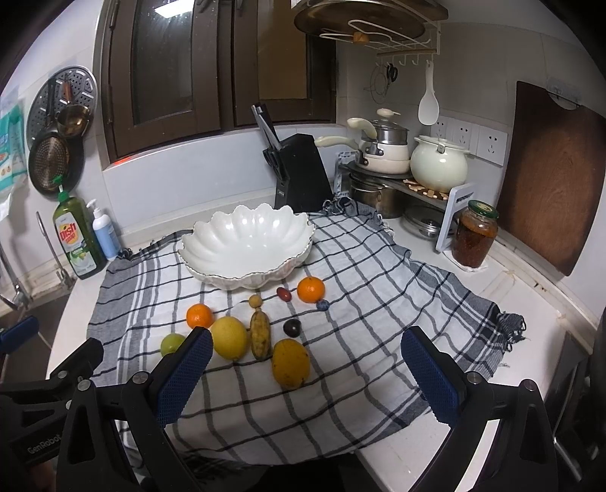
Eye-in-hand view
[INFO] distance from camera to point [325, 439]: 212 mm
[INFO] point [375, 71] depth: 548 mm
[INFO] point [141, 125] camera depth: 457 mm
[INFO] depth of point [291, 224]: 545 mm
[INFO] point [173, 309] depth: 377 mm
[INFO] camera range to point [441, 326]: 334 mm
